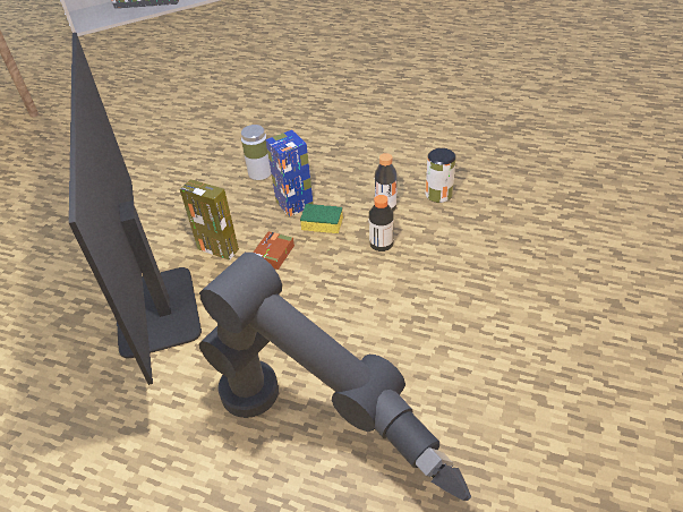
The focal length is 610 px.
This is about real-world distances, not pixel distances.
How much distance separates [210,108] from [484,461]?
134.6cm

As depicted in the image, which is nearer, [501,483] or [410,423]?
[410,423]

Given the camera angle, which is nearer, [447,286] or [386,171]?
[447,286]

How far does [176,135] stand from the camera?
1.787 m

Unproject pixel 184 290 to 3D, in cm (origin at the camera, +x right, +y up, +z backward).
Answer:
(-34.7, -7.6, -132.5)

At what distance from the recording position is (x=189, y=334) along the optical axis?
48.67 inches

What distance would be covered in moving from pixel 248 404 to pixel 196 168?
806 millimetres

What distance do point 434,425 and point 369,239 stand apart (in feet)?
1.556

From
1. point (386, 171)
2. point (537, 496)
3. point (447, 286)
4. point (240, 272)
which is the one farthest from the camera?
point (386, 171)

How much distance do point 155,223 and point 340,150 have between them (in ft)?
1.769

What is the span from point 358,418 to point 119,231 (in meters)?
0.522

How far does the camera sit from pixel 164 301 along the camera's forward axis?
1.249 metres

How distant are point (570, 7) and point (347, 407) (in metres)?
1.905

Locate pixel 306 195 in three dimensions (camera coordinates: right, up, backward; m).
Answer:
(-0.087, 0.148, -1.483)

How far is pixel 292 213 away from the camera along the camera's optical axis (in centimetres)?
149.5

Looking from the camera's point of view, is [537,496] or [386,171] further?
[386,171]

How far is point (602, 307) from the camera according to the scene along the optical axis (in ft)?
4.089

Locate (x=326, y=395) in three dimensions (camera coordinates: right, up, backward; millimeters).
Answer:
(-28, -260, -1130)

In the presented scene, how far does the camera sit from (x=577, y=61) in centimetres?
195.6

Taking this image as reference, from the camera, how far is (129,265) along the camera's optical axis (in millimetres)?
1070

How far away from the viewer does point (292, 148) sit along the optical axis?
4.511 ft

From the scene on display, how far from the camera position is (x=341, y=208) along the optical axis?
145.2 cm

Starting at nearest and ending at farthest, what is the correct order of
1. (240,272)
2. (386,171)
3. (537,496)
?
(240,272)
(537,496)
(386,171)
